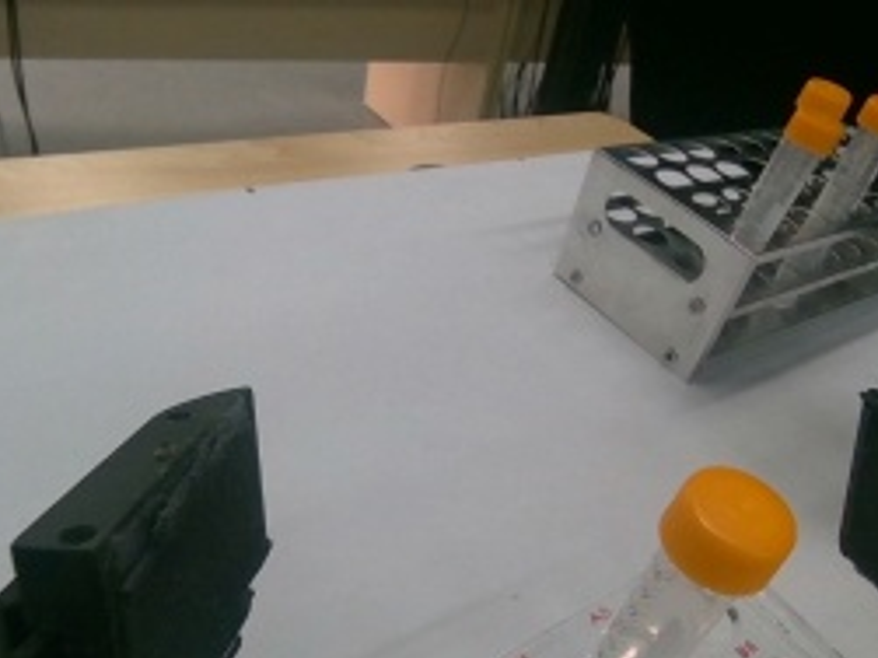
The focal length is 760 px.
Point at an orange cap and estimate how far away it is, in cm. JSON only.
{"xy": [725, 519], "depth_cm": 12.7}
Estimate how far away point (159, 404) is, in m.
0.288
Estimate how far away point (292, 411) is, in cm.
30.0
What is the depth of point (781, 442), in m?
0.351
